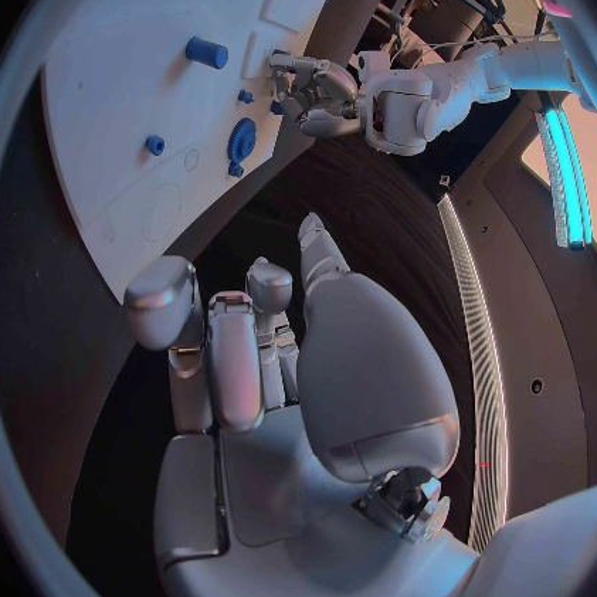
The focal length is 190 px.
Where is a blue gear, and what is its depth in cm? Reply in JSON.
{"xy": [243, 139], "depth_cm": 24.0}
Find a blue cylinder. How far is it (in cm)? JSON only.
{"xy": [159, 142], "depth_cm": 10.6}
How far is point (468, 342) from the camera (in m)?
1.13
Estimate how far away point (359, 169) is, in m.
1.51
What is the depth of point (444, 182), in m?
2.44
